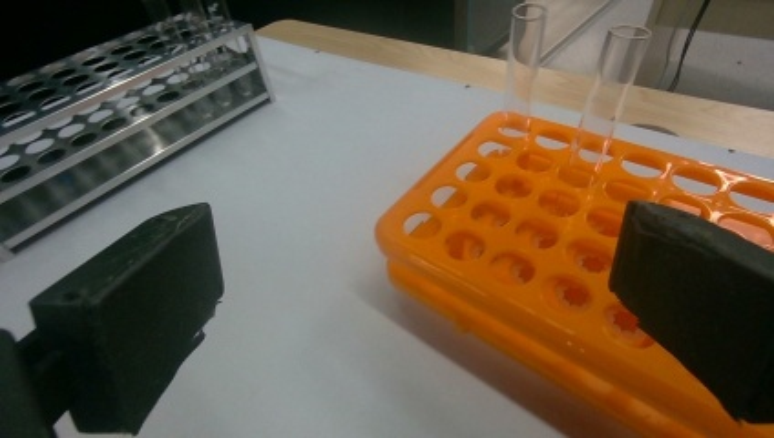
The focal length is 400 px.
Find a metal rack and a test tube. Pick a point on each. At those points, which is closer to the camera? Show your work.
Metal rack: at (170, 64), depth ≈ 30.3 cm
Test tube: at (528, 33), depth ≈ 17.5 cm
Compare the depths: 17.5 < 30.3
Answer: test tube
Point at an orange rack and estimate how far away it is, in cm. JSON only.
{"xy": [495, 236], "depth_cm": 17.4}
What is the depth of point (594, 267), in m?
0.160
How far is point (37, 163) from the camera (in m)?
0.274
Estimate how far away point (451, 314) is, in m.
0.185
